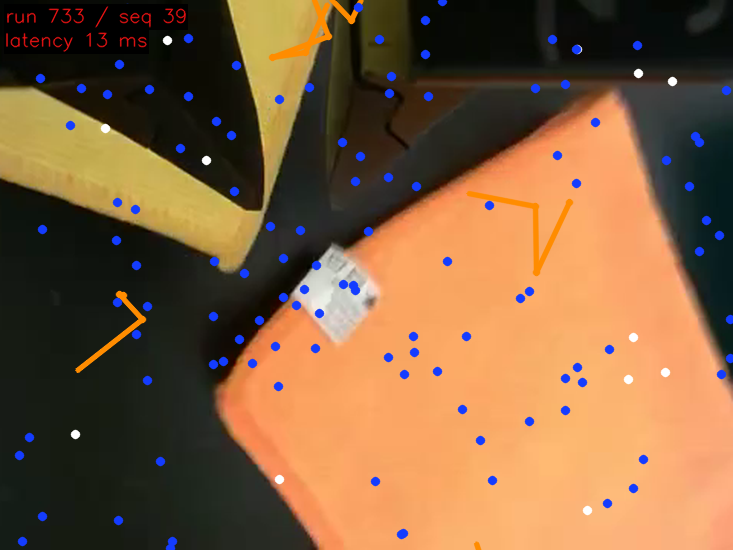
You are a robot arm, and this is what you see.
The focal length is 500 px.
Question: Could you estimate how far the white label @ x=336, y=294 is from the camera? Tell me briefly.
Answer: Around 0.138 metres.

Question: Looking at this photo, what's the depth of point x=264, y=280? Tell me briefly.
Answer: Around 0.144 metres.

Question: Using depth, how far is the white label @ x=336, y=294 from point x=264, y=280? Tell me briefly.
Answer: Straight line: 0.023 metres.

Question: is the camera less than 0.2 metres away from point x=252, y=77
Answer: Yes.

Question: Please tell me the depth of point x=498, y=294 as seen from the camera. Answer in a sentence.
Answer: It's 0.167 metres away.

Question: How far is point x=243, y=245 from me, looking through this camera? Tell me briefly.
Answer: Looks like 0.140 metres.

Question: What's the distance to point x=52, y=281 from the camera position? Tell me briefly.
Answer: Depth: 0.124 metres.

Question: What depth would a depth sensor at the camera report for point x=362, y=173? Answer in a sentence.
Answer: It's about 0.086 metres away.

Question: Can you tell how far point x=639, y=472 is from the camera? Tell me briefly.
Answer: Close to 0.195 metres.

